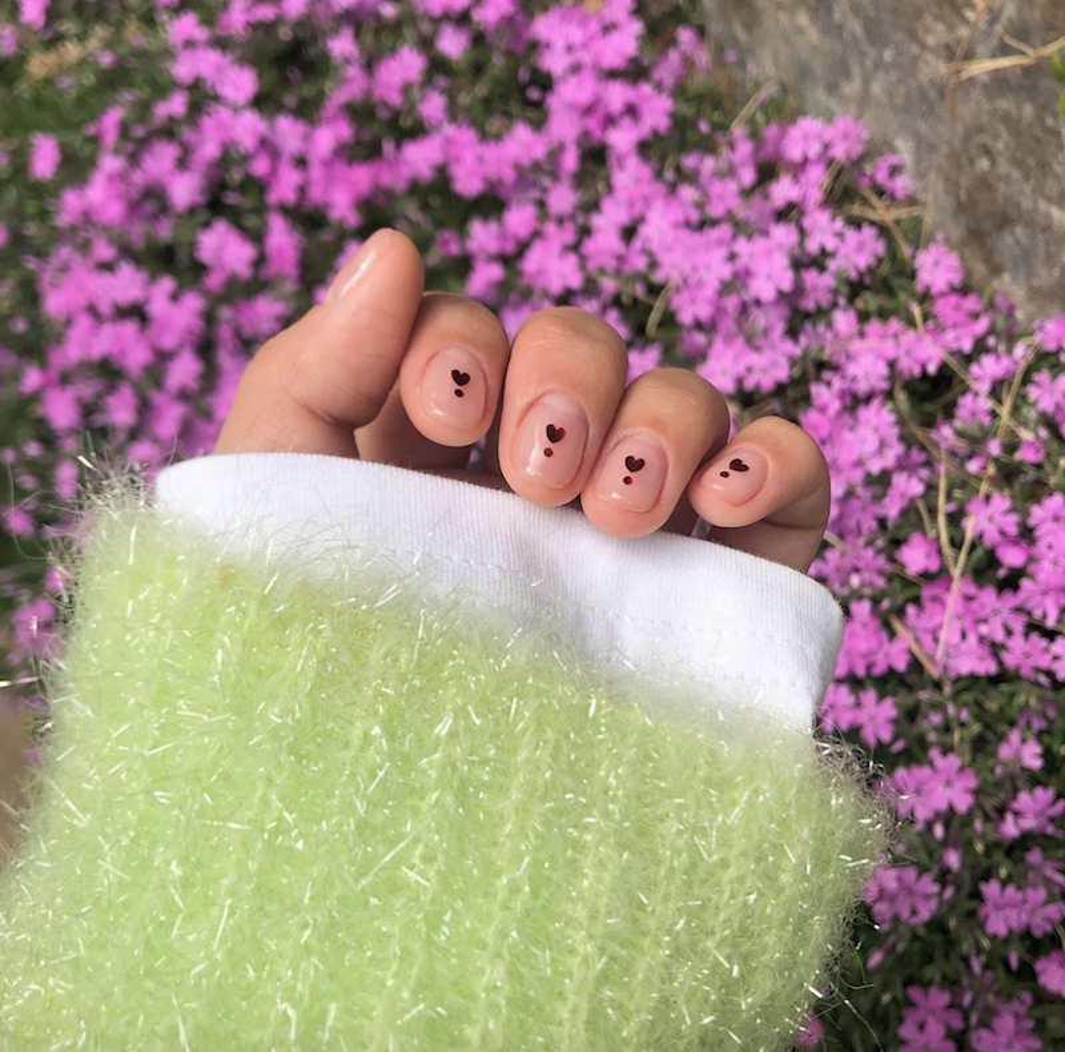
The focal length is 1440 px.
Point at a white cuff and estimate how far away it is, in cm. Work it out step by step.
Pixel: (534, 570)
Endpoints: (167, 469), (832, 655)
Size in pixels = √((832 - 167)² + (655 - 469)²) = 691 px
True size ≈ 10.2 cm
Depth = focal length · true size / size in pixels = 1440 · 10.2 / 691 = 21.3 cm
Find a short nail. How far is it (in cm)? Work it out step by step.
Pixel: (551, 441)
Endpoints: (543, 485), (562, 394)
Size in pixels = √((562 - 543)² + (485 - 394)²) = 93 px
True size ≈ 1.4 cm
Depth = focal length · true size / size in pixels = 1440 · 1.4 / 93 = 21.7 cm
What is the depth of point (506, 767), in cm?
19.1
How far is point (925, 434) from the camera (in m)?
0.32
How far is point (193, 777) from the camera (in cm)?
18.5
